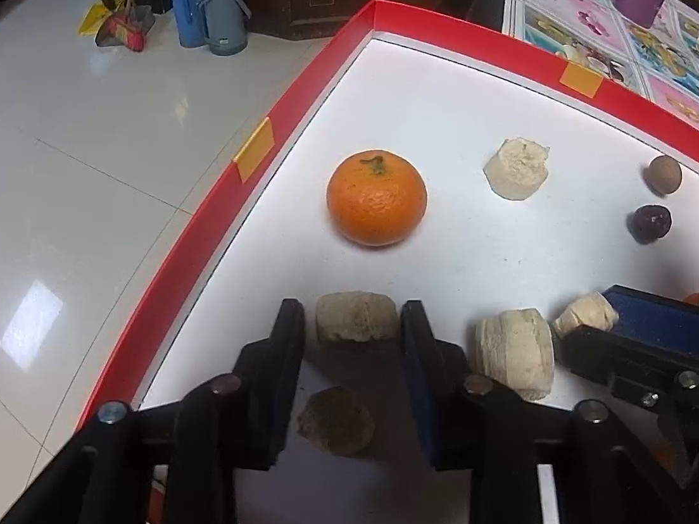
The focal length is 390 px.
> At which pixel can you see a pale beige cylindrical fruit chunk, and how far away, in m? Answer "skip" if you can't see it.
356,318, 0.11 meters
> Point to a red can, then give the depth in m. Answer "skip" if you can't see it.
skip
